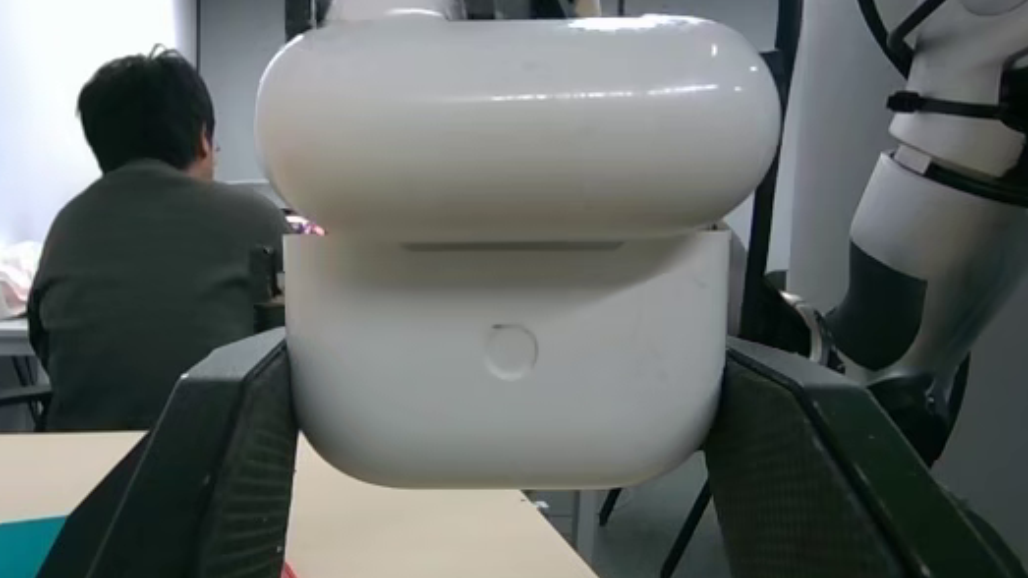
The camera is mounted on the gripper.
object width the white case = 4.7 centimetres.
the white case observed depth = 8.5 centimetres.
